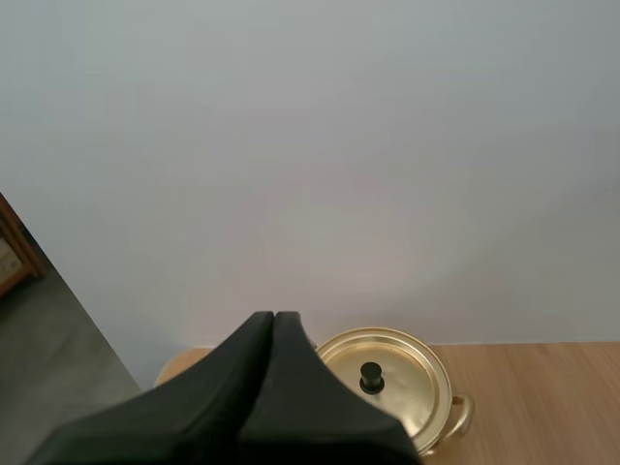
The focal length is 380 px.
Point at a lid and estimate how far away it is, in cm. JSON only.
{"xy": [382, 363], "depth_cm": 44.1}
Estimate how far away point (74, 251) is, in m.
0.51
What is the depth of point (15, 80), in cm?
37.7
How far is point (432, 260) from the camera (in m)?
0.46
